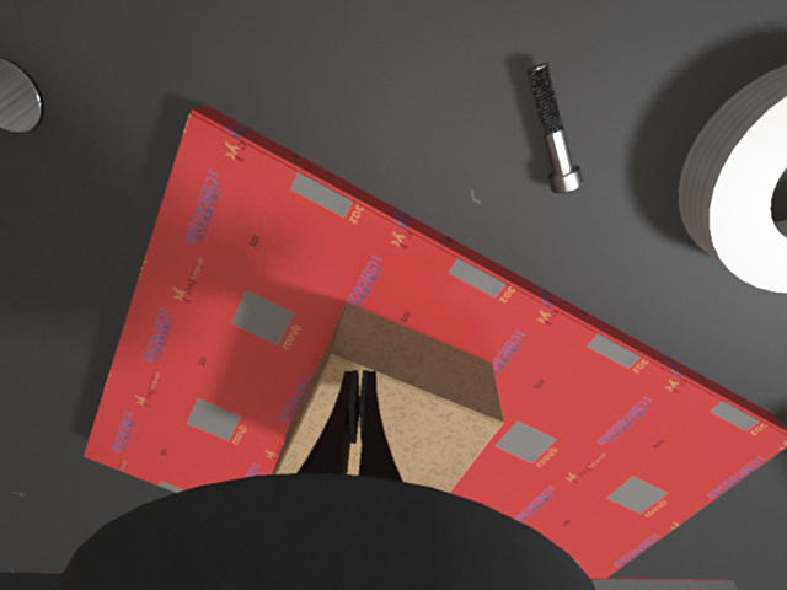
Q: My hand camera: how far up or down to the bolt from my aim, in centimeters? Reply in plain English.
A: Shift 5.8 cm up to line up.
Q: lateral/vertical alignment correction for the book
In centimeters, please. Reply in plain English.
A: It needs 1.2 cm left and 2.5 cm up.
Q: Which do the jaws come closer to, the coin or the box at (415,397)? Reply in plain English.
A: The nearer one: the box.
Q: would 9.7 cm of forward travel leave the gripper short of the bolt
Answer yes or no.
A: No
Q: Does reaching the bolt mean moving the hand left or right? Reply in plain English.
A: Looks like right.
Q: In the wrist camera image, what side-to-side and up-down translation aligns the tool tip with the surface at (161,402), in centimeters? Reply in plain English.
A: Move 8.3 cm left and 4.4 cm down.
